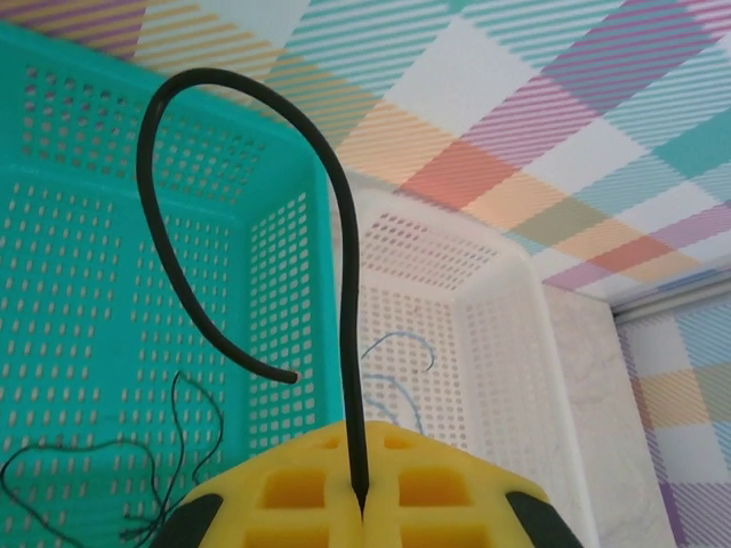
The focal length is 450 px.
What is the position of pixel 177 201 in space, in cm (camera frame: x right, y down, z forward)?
(-16.1, -6.6, 39.6)

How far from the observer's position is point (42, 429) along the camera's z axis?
0.288 m

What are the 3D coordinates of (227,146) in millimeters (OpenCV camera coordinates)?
(-106, -104, 362)

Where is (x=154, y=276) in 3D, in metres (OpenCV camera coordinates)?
(-0.167, 0.001, 0.365)

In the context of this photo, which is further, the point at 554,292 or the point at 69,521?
the point at 554,292

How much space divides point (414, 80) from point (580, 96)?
142 millimetres

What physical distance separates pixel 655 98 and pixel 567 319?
41.4 centimetres

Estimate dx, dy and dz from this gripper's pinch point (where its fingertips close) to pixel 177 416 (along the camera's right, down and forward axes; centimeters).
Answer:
(-13.8, 7.1, 24.4)

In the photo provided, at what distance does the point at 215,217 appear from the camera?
16.31 inches

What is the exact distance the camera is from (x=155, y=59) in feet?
1.056

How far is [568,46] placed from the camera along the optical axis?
1.063 feet

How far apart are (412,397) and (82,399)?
29.9cm

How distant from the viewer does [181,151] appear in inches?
14.11

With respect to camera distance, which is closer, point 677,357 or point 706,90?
point 706,90

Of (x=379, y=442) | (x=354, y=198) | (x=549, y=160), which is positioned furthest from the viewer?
(x=549, y=160)

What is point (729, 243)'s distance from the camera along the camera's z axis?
62.5 centimetres

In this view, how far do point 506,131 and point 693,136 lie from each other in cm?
18.2

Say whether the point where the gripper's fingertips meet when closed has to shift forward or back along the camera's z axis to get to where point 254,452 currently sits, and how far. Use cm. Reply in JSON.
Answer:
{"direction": "forward", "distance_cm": 25.1}

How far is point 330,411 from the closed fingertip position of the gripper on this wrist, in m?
0.216

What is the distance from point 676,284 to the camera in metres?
0.751

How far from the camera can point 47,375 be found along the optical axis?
30.0 centimetres

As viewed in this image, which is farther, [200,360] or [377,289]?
[377,289]

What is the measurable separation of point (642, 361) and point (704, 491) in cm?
21.6

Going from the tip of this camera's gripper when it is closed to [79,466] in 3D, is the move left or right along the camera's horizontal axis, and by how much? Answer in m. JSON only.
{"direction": "left", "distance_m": 0.185}

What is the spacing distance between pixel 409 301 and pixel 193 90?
0.309 meters

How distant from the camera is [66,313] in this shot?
321 millimetres

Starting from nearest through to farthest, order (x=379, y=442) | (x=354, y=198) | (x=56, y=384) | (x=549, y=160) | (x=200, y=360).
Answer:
(x=379, y=442) → (x=56, y=384) → (x=200, y=360) → (x=354, y=198) → (x=549, y=160)
